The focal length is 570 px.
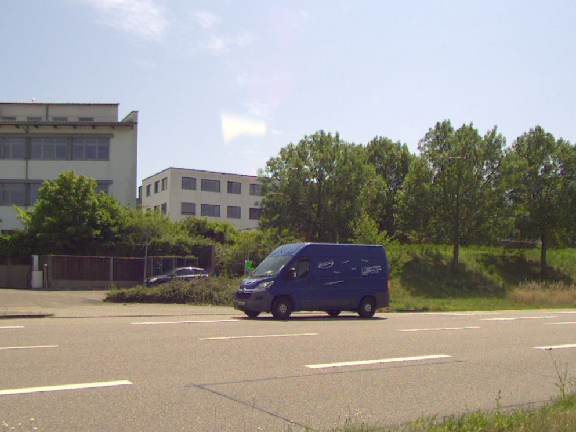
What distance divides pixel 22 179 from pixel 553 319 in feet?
146

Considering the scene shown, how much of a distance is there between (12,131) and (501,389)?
51.2 meters

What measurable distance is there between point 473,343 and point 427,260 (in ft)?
98.2

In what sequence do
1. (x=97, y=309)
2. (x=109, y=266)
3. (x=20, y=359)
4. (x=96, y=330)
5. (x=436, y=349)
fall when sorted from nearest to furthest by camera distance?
1. (x=20, y=359)
2. (x=436, y=349)
3. (x=96, y=330)
4. (x=97, y=309)
5. (x=109, y=266)

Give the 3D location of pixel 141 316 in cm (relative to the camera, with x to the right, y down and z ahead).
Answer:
(-405, 266, 1530)

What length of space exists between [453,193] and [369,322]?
28.0 meters

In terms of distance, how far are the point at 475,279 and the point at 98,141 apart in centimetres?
3580

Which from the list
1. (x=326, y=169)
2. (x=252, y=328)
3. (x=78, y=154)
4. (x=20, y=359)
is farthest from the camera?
(x=78, y=154)

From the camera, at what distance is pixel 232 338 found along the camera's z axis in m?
11.0

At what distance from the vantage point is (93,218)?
3919 cm

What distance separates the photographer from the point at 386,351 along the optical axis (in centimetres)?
1020

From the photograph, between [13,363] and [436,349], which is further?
[436,349]

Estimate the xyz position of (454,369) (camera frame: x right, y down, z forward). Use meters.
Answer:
(2.42, 2.18, 8.53)

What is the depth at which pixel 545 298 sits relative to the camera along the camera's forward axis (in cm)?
3147

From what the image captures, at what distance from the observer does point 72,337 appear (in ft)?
34.6

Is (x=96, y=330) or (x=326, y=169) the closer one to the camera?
(x=96, y=330)

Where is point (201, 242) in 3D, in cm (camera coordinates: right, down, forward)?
(-600, 172, 3902)

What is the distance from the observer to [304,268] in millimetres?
18630

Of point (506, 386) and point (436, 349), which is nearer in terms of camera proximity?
point (506, 386)

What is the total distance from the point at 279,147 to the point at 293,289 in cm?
2735

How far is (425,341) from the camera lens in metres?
11.8

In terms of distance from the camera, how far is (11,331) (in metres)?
11.0

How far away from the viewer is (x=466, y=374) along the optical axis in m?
8.14
